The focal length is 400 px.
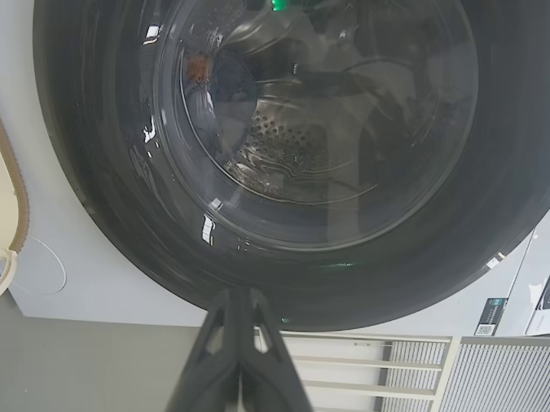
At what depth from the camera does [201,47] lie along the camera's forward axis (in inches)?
14.73

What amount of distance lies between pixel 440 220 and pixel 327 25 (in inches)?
8.23

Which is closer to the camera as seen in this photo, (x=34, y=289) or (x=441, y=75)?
(x=441, y=75)

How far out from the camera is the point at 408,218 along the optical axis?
0.401 m

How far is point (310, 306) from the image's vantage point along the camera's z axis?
0.428m

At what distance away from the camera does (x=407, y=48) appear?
36.9cm

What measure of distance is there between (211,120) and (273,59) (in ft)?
0.283

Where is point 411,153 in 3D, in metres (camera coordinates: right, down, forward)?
(0.133, -0.051, 0.402)

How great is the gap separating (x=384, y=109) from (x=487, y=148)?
0.099 m

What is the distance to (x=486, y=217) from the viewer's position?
0.369m

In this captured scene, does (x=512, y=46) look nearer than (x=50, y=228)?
Yes

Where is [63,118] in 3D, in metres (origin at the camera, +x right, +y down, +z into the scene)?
(-0.194, -0.081, 0.357)

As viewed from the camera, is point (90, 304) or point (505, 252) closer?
point (505, 252)

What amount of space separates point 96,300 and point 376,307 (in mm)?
379

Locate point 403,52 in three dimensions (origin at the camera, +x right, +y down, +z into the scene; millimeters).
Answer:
(115, -137, 371)

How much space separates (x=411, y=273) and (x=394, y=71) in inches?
7.74

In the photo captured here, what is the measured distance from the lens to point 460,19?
1.130 ft

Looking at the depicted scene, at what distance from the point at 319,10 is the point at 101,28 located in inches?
7.45

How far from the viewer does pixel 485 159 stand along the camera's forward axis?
35.9 cm

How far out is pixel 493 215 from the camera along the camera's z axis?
36.6cm

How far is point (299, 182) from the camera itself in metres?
0.442
